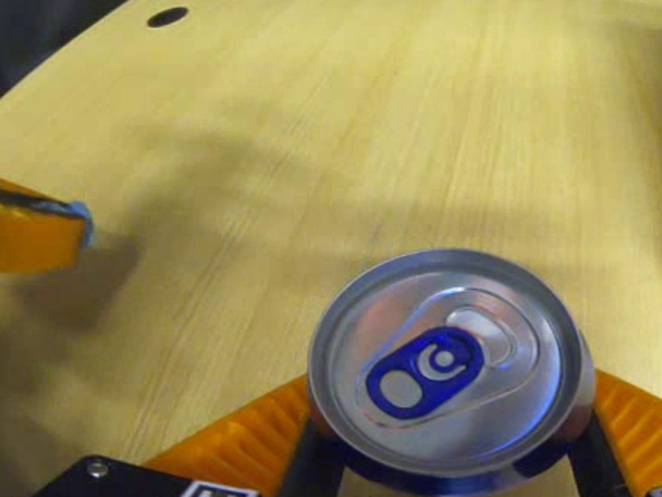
Operator: Could you estimate how far pixel <182, 70> is from the camera? Roughly is fine. Tell me briefly.
Robot: 0.42 metres or so.
Operator: What's the depth of pixel <585, 311> in this frame? Roughly is fine. Tell me briefly.
Robot: Looks like 0.22 metres.
Operator: Where along the depth axis is pixel <71, 179>, counting from the camera? Roughly is fine. Tell me briefly.
Robot: 0.35 metres.
Operator: Is it pixel <269, 240> or pixel <542, 411> that's closer to the camera? Tell me briefly.
Robot: Closer: pixel <542, 411>
Operator: Work out how far pixel <253, 148> is from the camera's viewpoint. Roughly is fine. Tell me briefly.
Robot: 0.33 metres from the camera.
Operator: Please compute the straight-line distance between pixel <542, 411> and pixel <253, 148>. Roughly is fine. Answer in a sentence.
Robot: That's roughly 0.28 metres.
Operator: Where along the depth axis is pixel <297, 51>, counting from the camera? Roughly is fine. Tell me briefly.
Robot: Roughly 0.40 metres from the viewpoint.
